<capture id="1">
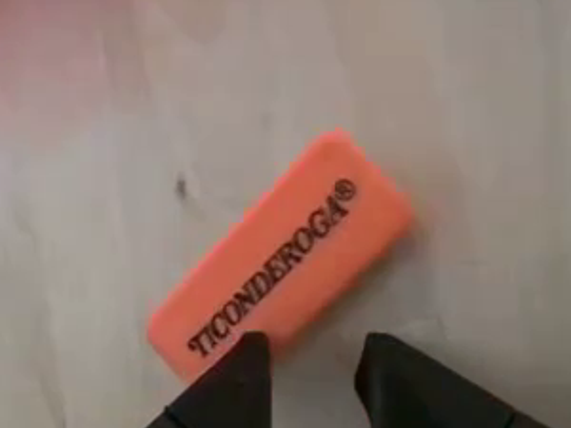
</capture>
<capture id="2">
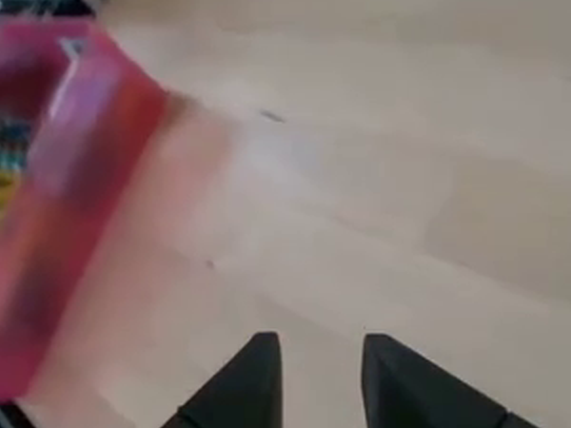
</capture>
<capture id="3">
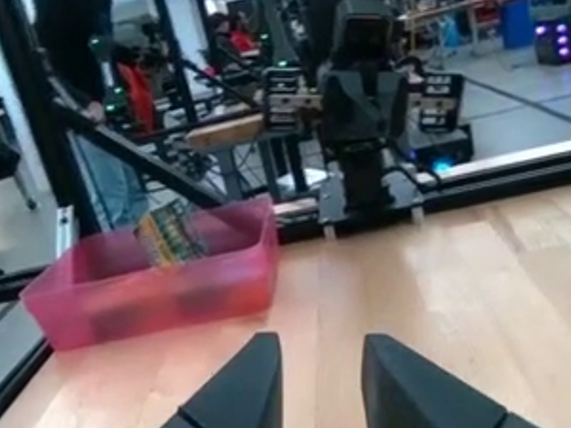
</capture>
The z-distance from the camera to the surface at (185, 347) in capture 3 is 56.3 centimeters.
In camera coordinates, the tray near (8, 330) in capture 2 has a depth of 37.6 centimeters.
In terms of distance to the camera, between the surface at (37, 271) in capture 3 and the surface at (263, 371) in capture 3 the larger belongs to the surface at (37, 271) in capture 3.
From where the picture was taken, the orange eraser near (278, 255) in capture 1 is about 9.3 centimeters away.
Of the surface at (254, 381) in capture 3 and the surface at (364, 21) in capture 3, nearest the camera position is the surface at (254, 381) in capture 3.
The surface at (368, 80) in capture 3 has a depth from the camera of 55.9 centimeters.
